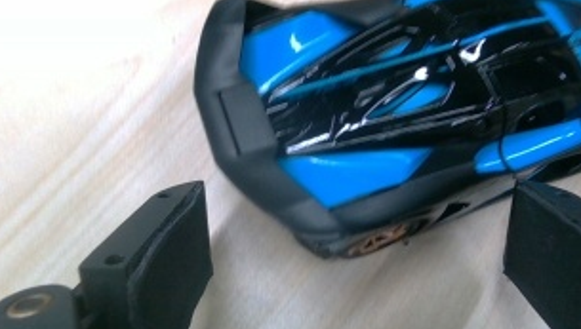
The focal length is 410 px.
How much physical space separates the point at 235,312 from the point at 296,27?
0.244ft

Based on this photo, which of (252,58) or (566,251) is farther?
(252,58)

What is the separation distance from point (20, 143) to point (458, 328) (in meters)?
0.134

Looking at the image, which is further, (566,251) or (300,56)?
(300,56)

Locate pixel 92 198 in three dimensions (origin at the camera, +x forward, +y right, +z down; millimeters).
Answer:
(119, -55, 10)

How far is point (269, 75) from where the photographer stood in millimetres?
100

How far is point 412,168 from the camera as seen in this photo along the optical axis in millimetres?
91

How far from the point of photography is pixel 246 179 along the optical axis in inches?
3.46

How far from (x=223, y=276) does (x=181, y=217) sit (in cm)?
3.8

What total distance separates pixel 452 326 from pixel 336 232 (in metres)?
0.046

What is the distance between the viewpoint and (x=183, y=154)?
0.125m

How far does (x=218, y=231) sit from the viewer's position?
0.114 meters

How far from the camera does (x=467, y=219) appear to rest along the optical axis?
0.115m

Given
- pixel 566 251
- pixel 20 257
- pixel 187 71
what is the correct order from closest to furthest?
pixel 566 251, pixel 20 257, pixel 187 71

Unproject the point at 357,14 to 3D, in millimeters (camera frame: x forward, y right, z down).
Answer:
(108, 18, -39)

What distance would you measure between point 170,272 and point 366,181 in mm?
44

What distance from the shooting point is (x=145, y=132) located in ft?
0.421

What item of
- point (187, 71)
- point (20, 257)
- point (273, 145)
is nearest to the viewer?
point (273, 145)

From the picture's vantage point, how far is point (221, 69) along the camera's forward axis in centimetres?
9.8

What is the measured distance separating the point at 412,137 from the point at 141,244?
0.201ft

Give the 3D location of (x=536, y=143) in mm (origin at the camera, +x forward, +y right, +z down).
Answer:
(97, 60, -5)

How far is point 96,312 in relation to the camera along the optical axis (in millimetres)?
62
